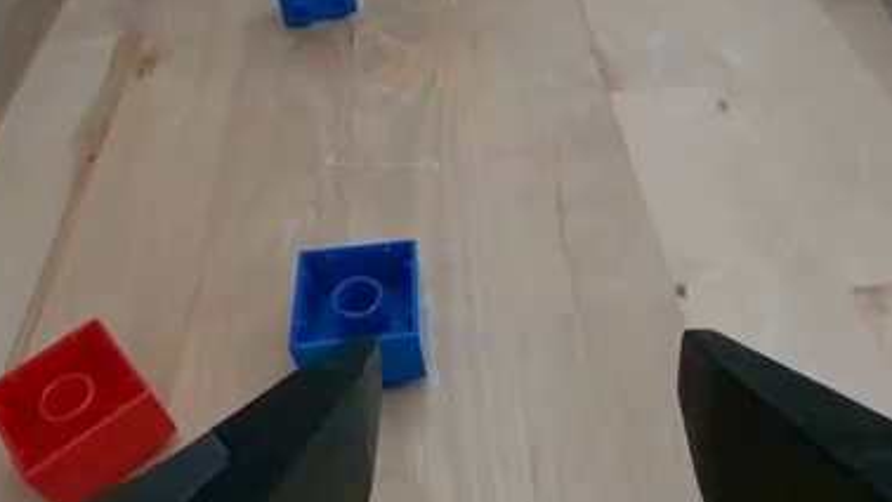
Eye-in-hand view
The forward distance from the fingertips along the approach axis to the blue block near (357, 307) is 8.6 centimeters.
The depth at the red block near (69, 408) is 18.8 centimeters.
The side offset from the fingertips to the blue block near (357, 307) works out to 3.8 centimeters left.
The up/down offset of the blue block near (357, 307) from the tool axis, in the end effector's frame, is 3.4 centimeters down.
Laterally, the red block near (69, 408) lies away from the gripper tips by 10.7 centimeters left.
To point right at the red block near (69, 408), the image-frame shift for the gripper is down.
